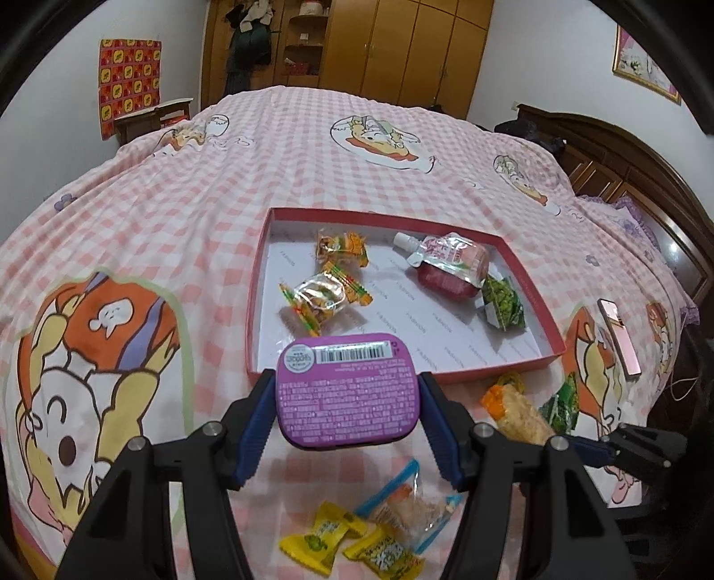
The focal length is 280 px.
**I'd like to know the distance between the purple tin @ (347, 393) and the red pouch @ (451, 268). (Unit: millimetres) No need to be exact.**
175 millimeters

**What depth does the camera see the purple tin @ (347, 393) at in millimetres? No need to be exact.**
100 millimeters

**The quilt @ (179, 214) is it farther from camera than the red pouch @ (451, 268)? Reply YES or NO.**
YES

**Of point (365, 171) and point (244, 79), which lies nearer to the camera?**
Point (365, 171)

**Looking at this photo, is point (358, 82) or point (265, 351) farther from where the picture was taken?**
Point (358, 82)

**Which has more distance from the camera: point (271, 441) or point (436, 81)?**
Point (436, 81)

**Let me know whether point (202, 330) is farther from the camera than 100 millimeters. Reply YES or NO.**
YES

